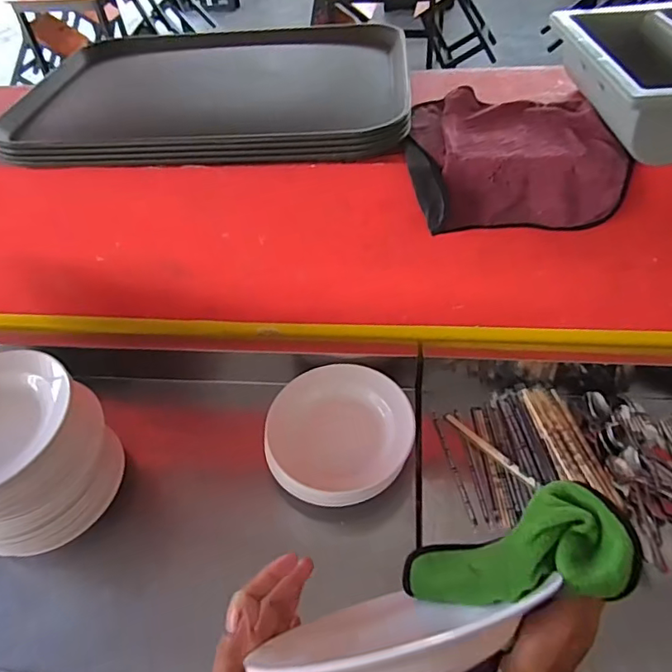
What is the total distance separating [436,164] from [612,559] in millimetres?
473

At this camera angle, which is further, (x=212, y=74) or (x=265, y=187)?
(x=212, y=74)

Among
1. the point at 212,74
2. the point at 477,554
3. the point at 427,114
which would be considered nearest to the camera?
the point at 477,554

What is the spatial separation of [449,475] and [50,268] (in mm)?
739

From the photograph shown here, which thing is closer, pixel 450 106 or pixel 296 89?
pixel 450 106

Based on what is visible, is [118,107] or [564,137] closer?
[564,137]

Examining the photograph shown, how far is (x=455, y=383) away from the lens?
0.94 metres

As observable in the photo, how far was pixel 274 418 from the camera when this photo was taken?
32.32 inches

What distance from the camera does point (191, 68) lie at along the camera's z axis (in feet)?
2.70

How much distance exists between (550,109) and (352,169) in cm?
27.6

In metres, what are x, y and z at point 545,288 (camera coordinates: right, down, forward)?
(0.307, -0.069, 0.775)

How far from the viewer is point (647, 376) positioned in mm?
928

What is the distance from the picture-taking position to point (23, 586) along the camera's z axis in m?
0.78

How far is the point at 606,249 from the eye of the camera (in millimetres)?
732

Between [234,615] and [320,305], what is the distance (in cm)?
59.6

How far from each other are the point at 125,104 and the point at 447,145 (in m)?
0.51

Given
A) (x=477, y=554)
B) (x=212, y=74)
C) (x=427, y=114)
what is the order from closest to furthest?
(x=477, y=554) < (x=427, y=114) < (x=212, y=74)

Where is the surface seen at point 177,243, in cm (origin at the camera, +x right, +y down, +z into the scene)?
(-25.2, -14.7, 82.7)

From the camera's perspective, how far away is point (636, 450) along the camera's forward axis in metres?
0.80

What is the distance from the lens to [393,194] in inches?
26.70

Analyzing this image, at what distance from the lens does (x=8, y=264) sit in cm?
87.6

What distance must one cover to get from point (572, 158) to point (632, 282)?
0.837 feet

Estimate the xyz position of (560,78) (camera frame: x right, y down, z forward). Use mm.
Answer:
(336, -386, 789)
